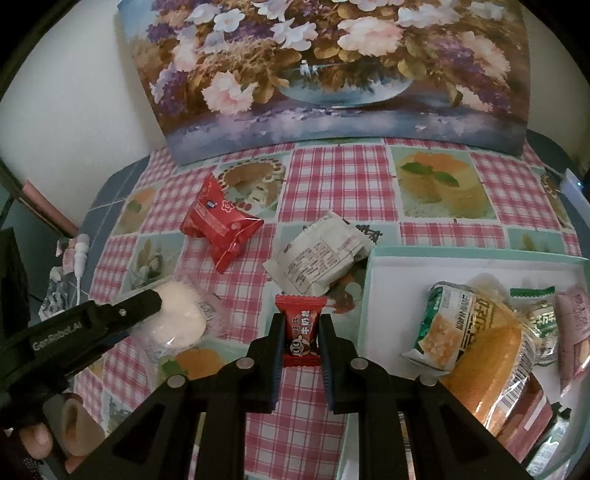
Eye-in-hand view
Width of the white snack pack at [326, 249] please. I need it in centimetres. ~5.1cm
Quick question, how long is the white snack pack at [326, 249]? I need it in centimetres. ~8.4cm
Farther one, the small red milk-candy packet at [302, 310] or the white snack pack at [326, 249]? the white snack pack
